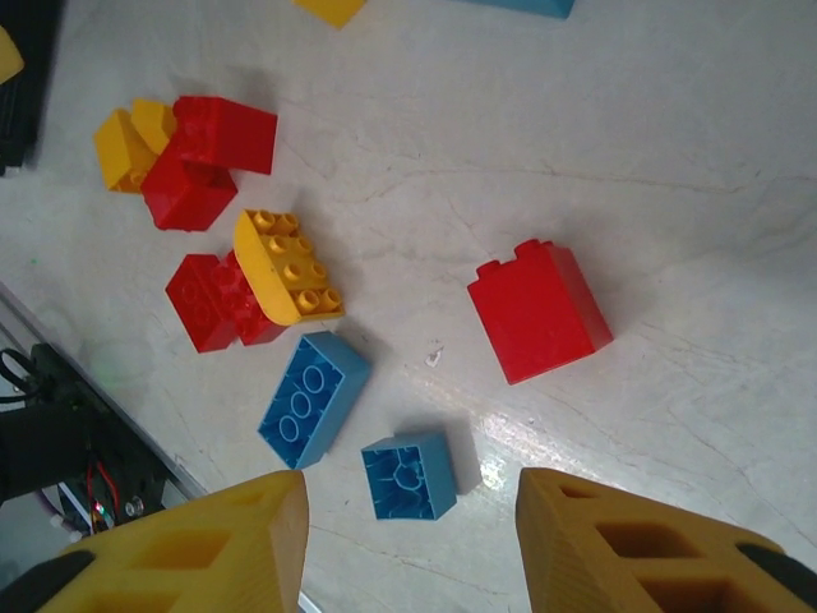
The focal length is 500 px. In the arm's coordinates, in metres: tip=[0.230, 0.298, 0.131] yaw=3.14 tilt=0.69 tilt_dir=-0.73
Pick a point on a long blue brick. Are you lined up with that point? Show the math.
Long blue brick: at (315, 400)
Where the gripper would land if lowered vertically: (571, 392)
Offset right in the image ≈ -0.115 m
Offset up in the image ≈ -0.011 m
Image right, in the arm's axes = (cos(yaw), sin(yaw)) = (cos(3.14), sin(3.14)) = (-1.000, 0.002)
Image up, in the arm's axes = (-sin(yaw), cos(yaw)) = (-0.002, -1.000)
Move = offset right * image right + offset up * image up = -0.115 * (-1.000, 0.002) + (-0.011) * (-0.002, -1.000) = (0.115, 0.011) m
New position = tip + move = (0.230, 0.298) + (0.115, 0.011) = (0.345, 0.309) m
Length of the move = sqrt(0.115^2 + 0.011^2) = 0.116 m
Lined up (within 0.02 m)? 0.116 >= 0.02, so no
